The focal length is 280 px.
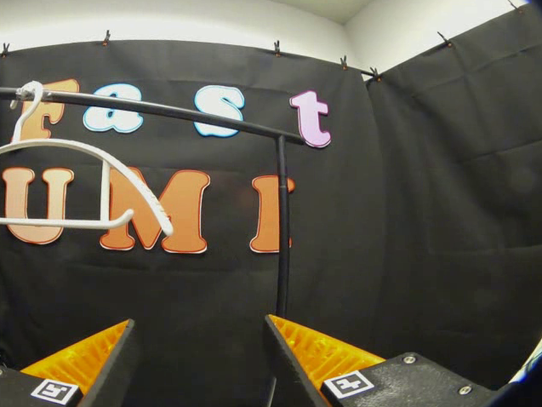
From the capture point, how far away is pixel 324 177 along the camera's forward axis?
1113 millimetres

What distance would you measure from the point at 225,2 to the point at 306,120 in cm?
139.4

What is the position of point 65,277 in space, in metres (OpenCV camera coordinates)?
(-0.730, 0.327, 0.754)

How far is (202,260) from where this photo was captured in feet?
3.044

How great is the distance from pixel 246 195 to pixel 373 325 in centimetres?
92.5

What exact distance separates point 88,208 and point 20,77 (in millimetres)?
861

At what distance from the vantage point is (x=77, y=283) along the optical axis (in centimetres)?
76.8

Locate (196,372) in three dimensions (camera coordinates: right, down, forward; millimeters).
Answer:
(-235, 761, 855)

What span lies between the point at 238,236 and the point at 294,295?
35.0 centimetres

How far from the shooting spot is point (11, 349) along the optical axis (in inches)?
23.77

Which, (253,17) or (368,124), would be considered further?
(253,17)

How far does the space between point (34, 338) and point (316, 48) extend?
2.743 meters

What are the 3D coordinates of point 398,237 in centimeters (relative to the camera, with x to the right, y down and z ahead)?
(58.4, 16.8, 112.5)

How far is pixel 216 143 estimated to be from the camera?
1.003 m

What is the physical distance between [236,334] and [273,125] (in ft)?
3.083

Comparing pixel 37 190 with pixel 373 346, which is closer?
pixel 37 190

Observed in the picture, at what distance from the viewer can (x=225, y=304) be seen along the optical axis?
0.933 m

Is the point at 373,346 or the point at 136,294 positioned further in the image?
the point at 373,346

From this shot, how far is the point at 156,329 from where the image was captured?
0.838m

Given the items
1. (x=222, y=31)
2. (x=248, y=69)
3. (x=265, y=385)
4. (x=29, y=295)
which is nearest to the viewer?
(x=29, y=295)

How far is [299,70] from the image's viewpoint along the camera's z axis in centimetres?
119.3

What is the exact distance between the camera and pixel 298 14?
1908 millimetres

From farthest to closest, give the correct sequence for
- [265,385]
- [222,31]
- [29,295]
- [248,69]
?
1. [222,31]
2. [248,69]
3. [265,385]
4. [29,295]
